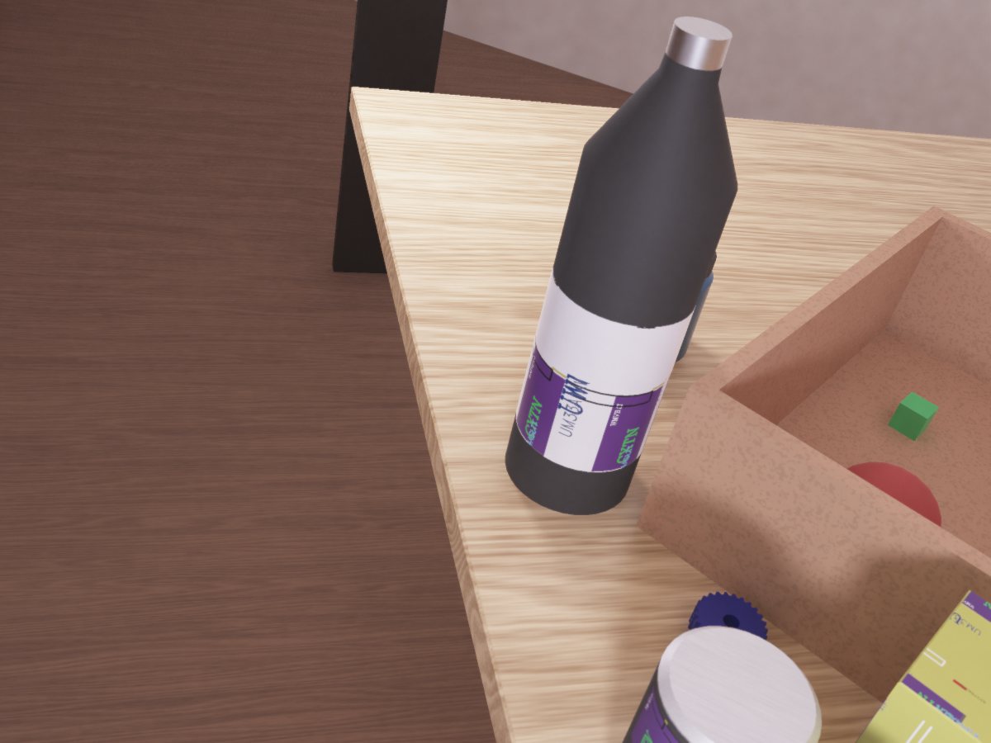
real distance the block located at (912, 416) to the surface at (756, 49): 305.2 centimeters
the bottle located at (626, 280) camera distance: 55.7 centimeters
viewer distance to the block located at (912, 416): 78.8 centimeters
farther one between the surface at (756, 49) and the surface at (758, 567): The surface at (756, 49)
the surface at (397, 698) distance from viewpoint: 162.5 centimeters
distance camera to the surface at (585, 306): 57.7 centimeters
